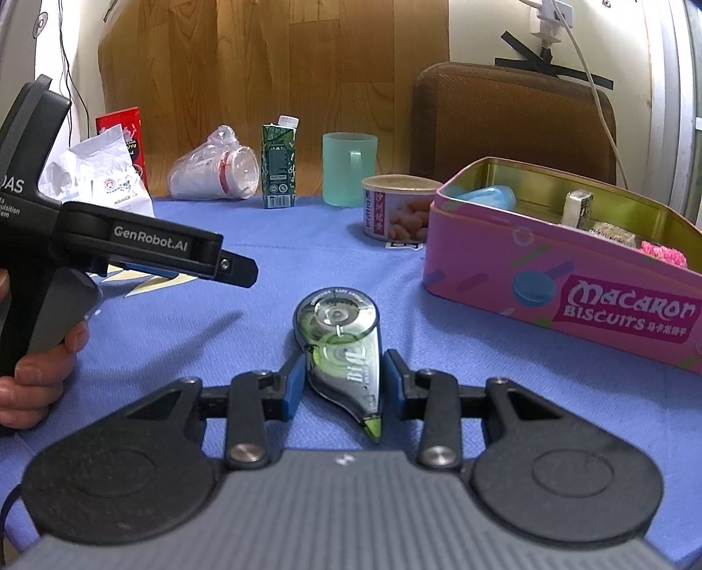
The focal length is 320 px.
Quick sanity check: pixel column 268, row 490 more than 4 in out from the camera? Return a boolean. false
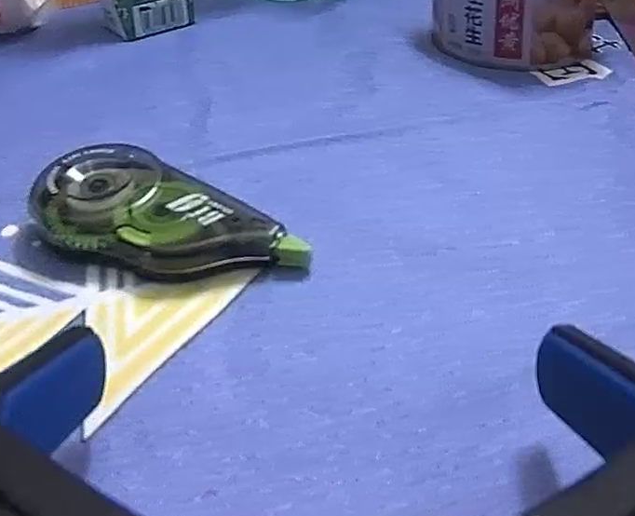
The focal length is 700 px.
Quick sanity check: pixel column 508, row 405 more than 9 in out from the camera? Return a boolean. false
